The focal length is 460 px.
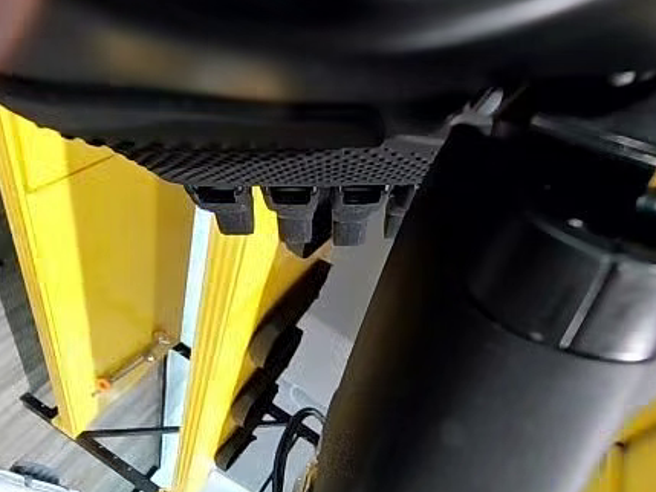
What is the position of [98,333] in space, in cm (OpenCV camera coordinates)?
(-53.5, 20.6, 105.9)

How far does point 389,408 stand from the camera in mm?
65

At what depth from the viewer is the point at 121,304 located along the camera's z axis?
107.8cm

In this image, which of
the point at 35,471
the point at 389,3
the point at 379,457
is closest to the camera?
the point at 389,3

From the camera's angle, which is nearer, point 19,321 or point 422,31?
point 422,31

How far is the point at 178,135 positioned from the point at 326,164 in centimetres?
3.0

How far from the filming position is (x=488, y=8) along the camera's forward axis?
0.043 meters

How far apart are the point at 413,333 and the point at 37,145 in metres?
0.790

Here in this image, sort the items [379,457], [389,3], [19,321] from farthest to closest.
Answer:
[19,321] → [379,457] → [389,3]

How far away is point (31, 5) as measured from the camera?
0.165 ft

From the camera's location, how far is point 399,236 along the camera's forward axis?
66mm

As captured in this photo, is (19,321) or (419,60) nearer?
(419,60)

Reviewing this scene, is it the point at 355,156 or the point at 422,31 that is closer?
the point at 422,31

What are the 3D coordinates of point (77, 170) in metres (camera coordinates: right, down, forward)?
(-0.418, -0.124, 0.774)

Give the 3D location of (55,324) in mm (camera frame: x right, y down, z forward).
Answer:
(-548, 159, 915)

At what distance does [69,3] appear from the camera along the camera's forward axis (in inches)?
1.95

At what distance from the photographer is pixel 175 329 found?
1.381 metres

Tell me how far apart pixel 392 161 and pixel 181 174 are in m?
0.044

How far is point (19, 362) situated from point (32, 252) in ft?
2.031

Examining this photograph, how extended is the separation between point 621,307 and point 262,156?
62 millimetres

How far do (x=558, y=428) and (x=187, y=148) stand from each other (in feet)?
0.237

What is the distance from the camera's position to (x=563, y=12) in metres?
0.043

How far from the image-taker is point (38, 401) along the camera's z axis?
4.181 feet
